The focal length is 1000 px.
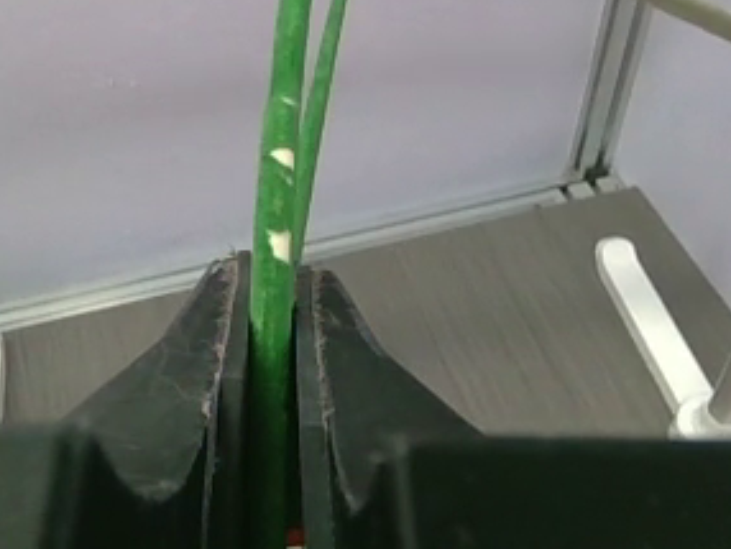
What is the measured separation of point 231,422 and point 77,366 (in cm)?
72.7

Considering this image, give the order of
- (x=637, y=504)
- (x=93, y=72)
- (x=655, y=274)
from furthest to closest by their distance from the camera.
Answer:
(x=655, y=274)
(x=93, y=72)
(x=637, y=504)

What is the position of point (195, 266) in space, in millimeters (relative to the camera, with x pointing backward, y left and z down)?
(-906, 155, -8)

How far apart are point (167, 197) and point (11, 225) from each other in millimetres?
133

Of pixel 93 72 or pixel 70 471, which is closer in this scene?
pixel 70 471

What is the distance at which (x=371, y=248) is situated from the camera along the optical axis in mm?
875

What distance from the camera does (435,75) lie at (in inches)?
33.28

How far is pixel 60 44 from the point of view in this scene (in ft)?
2.32

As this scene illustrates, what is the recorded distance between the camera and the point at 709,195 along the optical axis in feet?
2.74

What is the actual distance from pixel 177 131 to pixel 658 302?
0.41m

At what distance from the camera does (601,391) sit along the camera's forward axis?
2.580 ft

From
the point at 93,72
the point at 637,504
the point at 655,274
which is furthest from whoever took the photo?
the point at 655,274

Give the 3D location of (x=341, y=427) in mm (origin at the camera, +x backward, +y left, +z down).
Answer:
(-87, 2, 13)

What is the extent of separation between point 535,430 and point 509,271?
151 millimetres

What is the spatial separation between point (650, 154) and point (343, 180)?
0.27 m

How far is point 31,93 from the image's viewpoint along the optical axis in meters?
0.73

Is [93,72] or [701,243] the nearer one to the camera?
[93,72]

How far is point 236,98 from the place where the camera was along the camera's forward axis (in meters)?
0.80

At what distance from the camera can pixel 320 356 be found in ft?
0.33

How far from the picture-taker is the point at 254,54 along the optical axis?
2.531 ft

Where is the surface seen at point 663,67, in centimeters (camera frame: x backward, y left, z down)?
(-85.3, -25.2, -17.7)

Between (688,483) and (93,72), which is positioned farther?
(93,72)

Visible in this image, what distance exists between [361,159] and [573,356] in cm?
25.0
